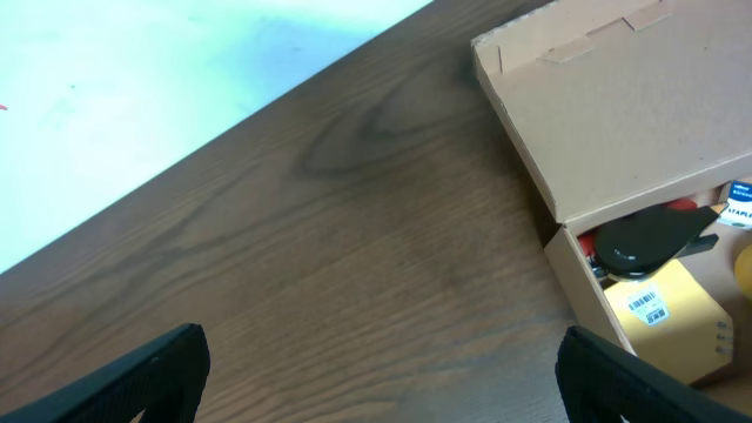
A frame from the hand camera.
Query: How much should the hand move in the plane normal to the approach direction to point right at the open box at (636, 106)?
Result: Right: 17.3 cm, up: 2.4 cm.
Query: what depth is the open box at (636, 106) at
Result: Approximately 25.4 cm.
